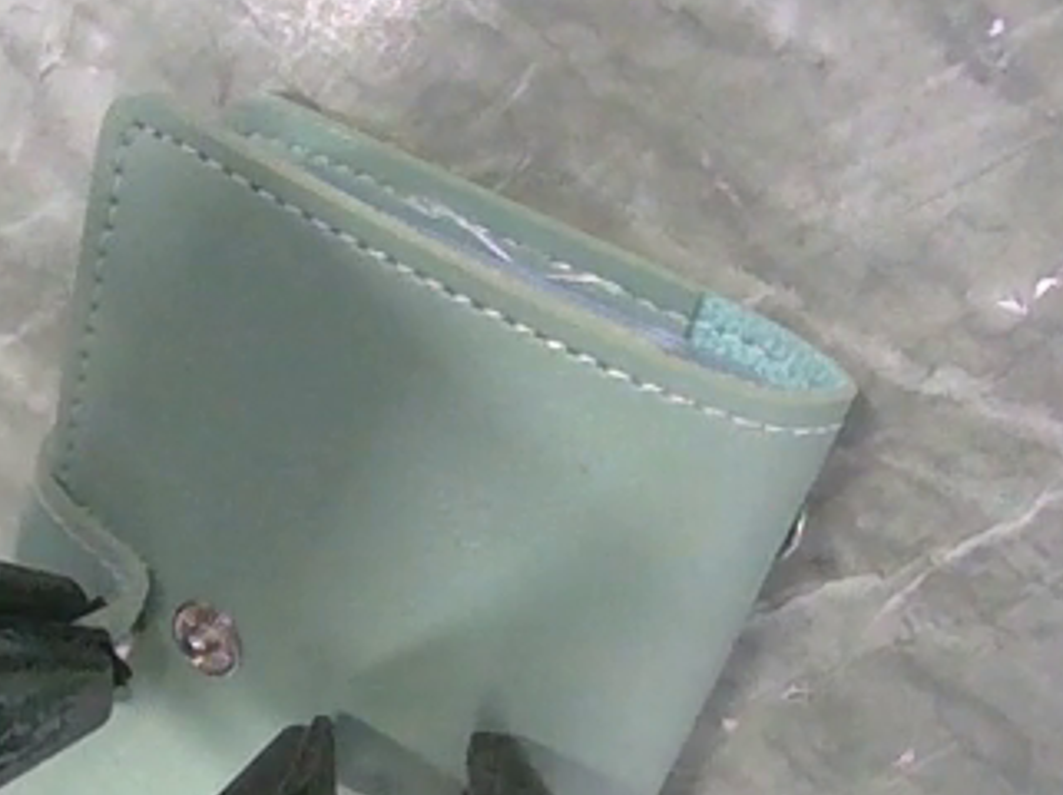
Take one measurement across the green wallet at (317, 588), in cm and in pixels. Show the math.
Real size ≈ 7.5 cm
Opposite edges: (45, 460), (674, 756)
Apparent size = √((674 - 45)² + (756 - 460)²) = 695 px
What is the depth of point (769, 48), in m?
0.134
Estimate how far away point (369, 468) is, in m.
0.142
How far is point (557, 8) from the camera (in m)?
0.142
